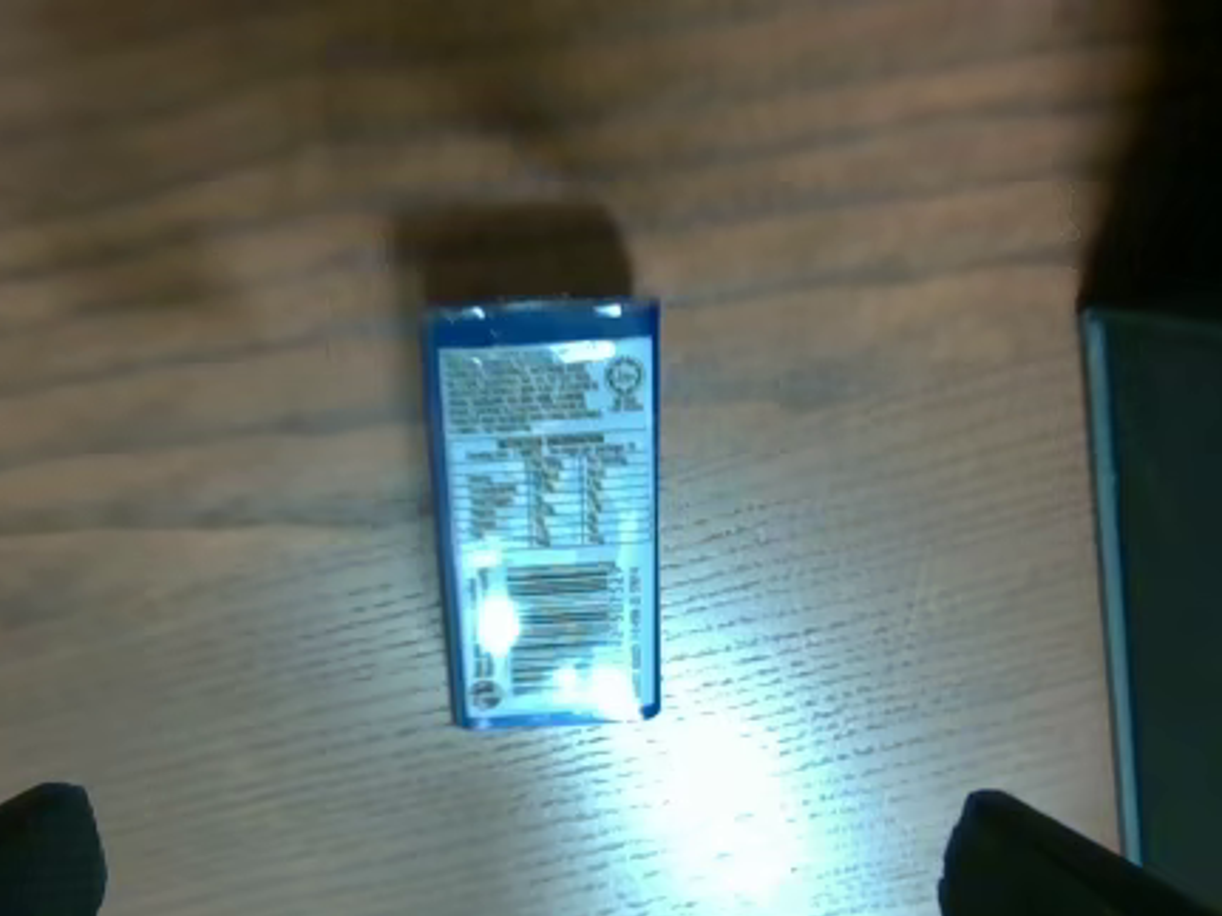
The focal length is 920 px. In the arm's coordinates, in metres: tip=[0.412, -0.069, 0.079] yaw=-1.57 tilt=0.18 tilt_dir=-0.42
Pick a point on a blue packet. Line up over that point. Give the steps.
Blue packet: pixel (542, 367)
Spot straight below the gripper: (479, 592)
Gap right in the picture ~ 0.010 m
Gap up in the picture ~ 0.039 m
Picture right, in the arm's axes = (cos(yaw), sin(yaw)) = (cos(-1.57), sin(-1.57)) = (0.001, -1.000)
Picture up, in the arm's axes = (-sin(yaw), cos(yaw)) = (1.000, 0.001)
Move = gap right * picture right + gap up * picture up = 0.010 * (0.001, -1.000) + 0.039 * (1.000, 0.001) = (0.039, -0.010) m
Target = tip + move = (0.412, -0.069) + (0.039, -0.010) = (0.451, -0.079) m
Distance to move = sqrt(0.039**2 + (-0.010)**2) = 0.040 m
Lined up before the move (within 0.02 m)? 0.040 >= 0.02, so no
